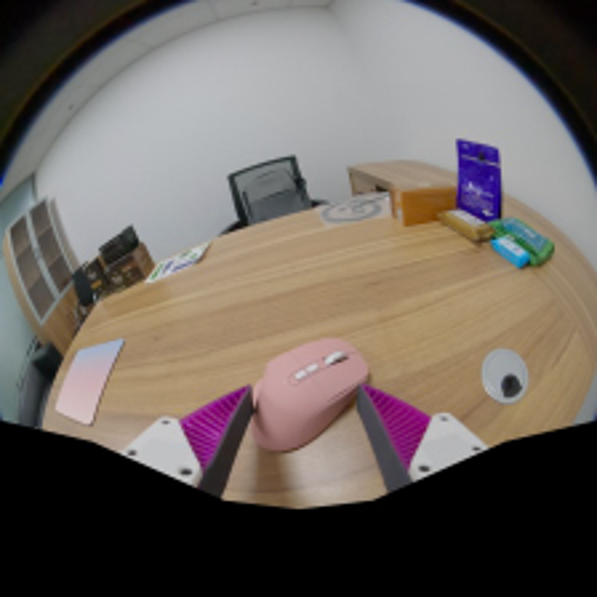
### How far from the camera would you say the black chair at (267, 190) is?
As far as I can tell, the black chair at (267, 190) is 114.1 cm from the camera.

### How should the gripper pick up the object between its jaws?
Close gently on both sides, then lift

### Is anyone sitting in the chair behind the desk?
No, it's empty

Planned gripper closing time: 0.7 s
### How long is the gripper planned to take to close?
The gripper is planned to take 0.7 s to close.

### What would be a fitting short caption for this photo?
Gripper reaching for a pink mouse

